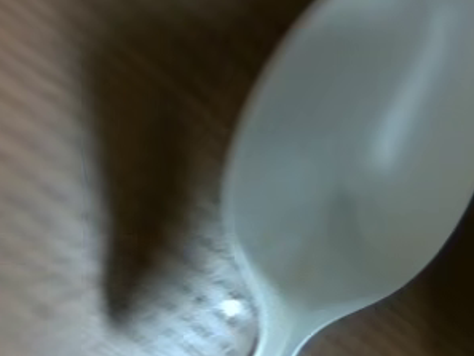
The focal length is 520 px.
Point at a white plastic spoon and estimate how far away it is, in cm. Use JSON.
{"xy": [361, 147], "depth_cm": 8.4}
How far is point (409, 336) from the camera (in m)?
0.104
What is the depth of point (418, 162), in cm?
8.5
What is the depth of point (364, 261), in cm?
9.5
